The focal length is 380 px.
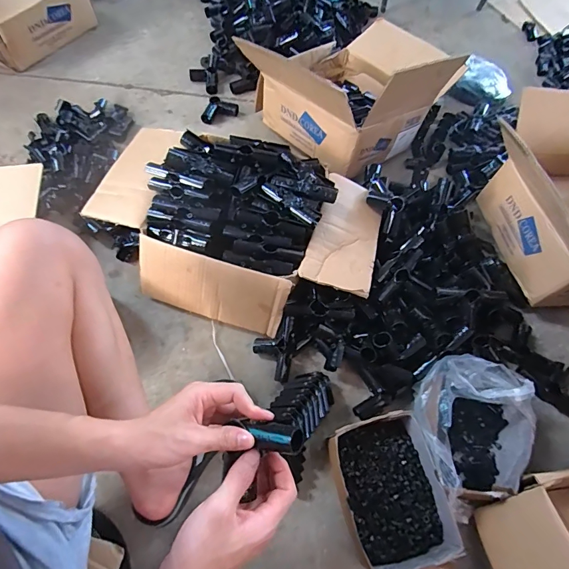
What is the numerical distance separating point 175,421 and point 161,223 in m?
0.46

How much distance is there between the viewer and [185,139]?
0.79 metres

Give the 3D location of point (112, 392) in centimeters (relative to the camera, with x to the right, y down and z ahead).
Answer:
(-23.1, 14.4, 50.2)

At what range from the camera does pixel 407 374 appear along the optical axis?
68.9 centimetres

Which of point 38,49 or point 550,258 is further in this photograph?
point 38,49

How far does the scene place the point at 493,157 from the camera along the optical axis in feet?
3.27

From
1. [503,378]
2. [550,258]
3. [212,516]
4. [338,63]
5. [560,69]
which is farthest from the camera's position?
[560,69]

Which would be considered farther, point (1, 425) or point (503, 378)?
point (503, 378)

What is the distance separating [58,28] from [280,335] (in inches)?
45.12

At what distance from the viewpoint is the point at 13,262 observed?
1.394ft

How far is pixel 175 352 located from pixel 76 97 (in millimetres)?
822

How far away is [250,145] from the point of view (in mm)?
774

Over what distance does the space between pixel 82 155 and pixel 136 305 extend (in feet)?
1.34

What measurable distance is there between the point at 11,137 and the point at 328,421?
1.04 m

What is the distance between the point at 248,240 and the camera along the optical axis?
0.70 metres

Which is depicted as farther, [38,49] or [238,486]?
[38,49]

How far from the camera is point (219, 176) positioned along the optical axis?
726 millimetres

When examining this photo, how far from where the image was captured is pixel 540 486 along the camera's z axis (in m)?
0.56

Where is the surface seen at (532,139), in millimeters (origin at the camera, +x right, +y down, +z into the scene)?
(574, -336, 870)

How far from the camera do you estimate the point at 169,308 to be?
789mm

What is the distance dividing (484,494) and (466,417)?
14.2 cm

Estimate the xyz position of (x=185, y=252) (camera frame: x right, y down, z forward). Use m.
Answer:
(-0.186, -0.060, 0.702)

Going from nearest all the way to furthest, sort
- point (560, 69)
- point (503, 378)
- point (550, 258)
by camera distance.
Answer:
point (503, 378), point (550, 258), point (560, 69)
